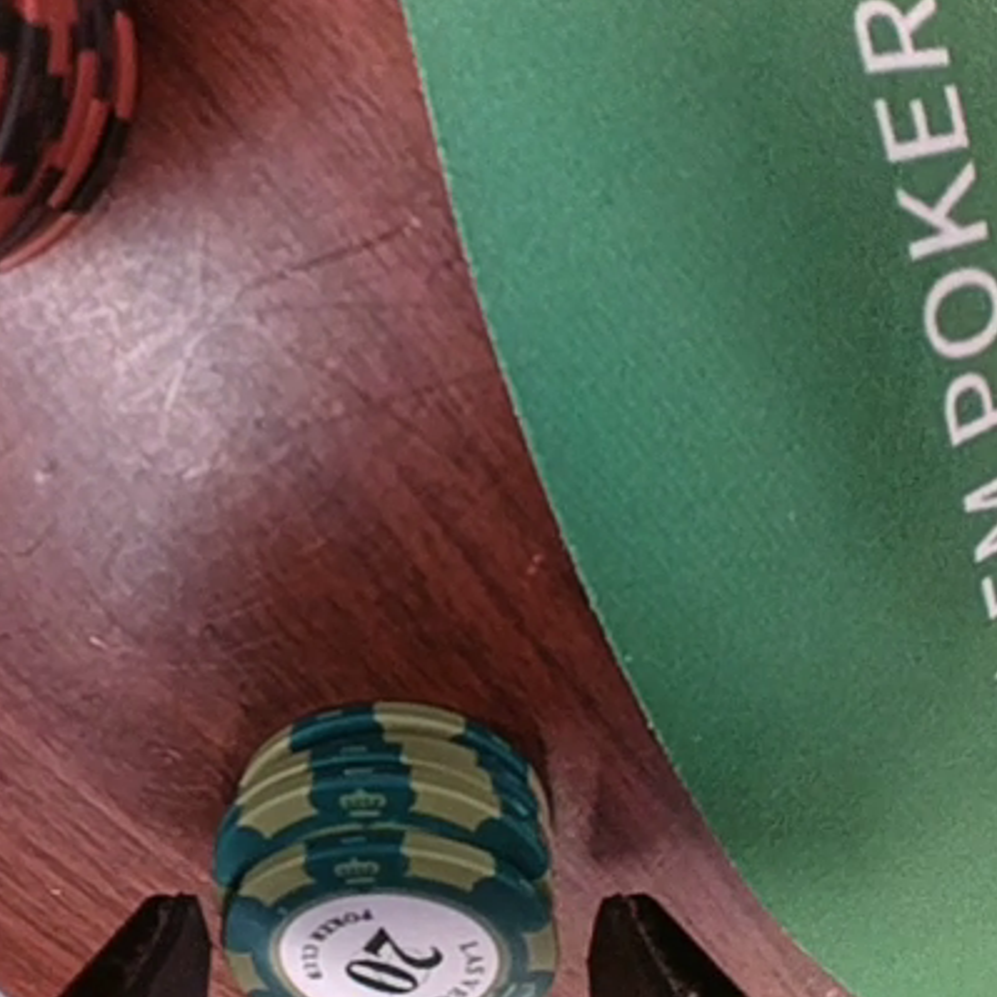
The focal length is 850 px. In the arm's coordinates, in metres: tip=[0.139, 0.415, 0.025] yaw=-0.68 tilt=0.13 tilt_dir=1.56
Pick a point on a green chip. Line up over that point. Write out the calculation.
Green chip: pixel (381, 940)
Where the gripper would land: (398, 945)
Error right in the image: about -0.001 m
Error up in the image: about 0.012 m
Image right, in the arm's axes = (cos(yaw), sin(yaw)) = (cos(-0.68), sin(-0.68)) = (0.778, -0.629)
Image up, in the arm's axes = (-sin(yaw), cos(yaw)) = (0.629, 0.778)
Move = error right * image right + error up * image up = -0.001 * (0.778, -0.629) + 0.012 * (0.629, 0.778) = (0.007, 0.010) m
Goal = tip + move = (0.139, 0.415) + (0.007, 0.010) = (0.146, 0.425) m
Distance to move = sqrt(0.007^2 + 0.010^2) = 0.012 m
Lined up before moving (within 0.02 m)? 0.012 < 0.02, so yes
